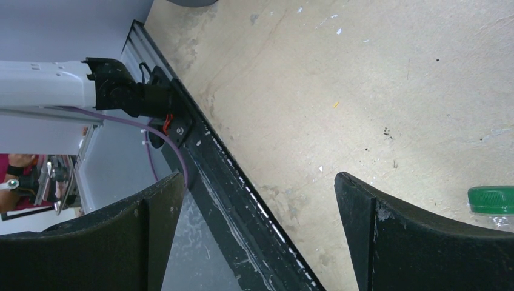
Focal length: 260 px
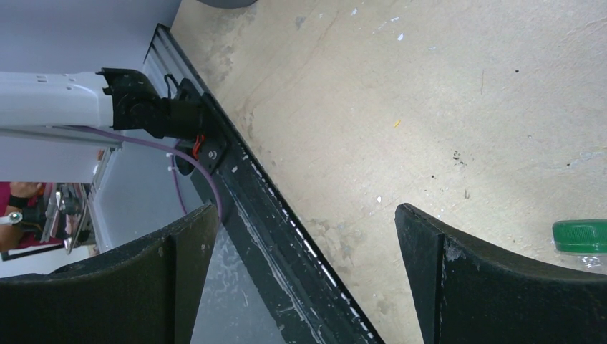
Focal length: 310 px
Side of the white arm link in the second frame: left.
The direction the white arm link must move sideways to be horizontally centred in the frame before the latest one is right.
